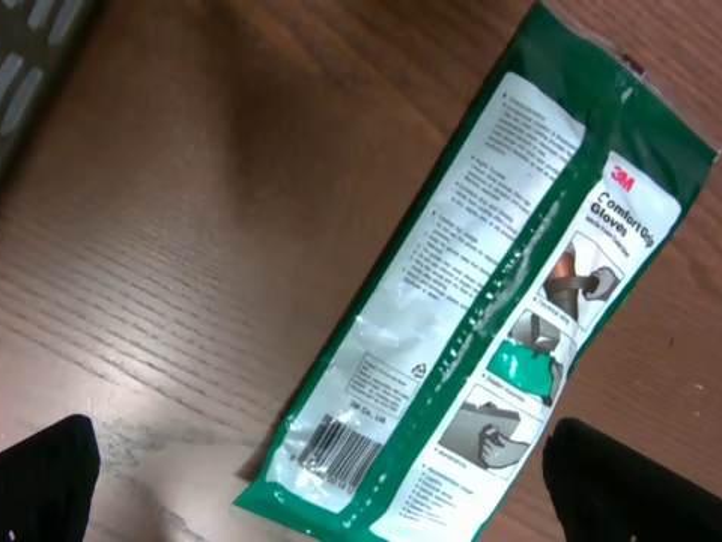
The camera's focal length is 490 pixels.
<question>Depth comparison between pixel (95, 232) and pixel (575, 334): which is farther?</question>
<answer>Pixel (575, 334) is farther.</answer>
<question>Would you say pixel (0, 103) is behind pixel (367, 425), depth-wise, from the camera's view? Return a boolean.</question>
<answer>False</answer>
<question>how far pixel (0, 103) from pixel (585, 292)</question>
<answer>I'd say 10.8 inches.</answer>
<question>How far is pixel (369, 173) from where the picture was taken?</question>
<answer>Around 9.7 inches.</answer>
